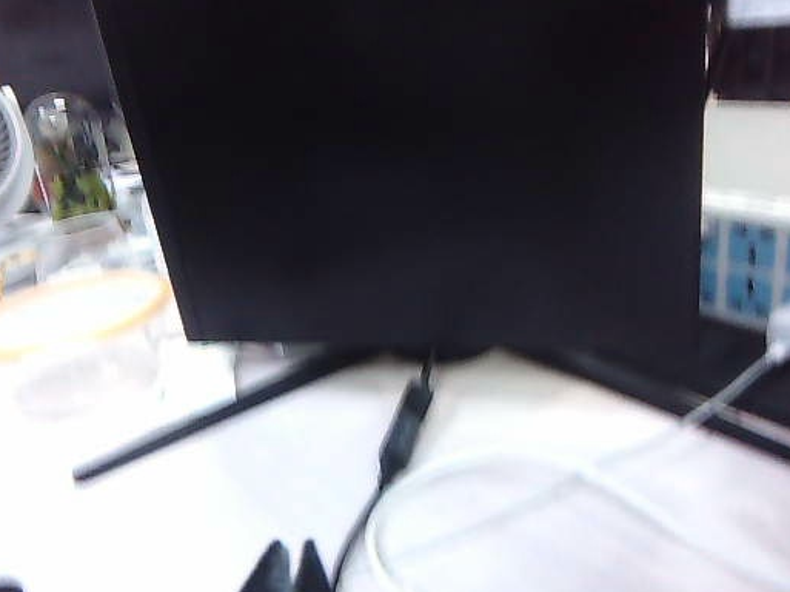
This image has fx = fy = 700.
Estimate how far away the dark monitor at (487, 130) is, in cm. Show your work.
Actual size ≈ 35.0 cm
Edge pixels: (131, 130), (701, 130)
Apparent size = 701 − 131 = 570 px
Depth = focal length × actual size / apparent size = 700 × 35.0 / 570 = 43.0 cm
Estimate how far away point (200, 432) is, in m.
0.509
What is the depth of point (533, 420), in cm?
46.9
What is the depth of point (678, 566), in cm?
34.0
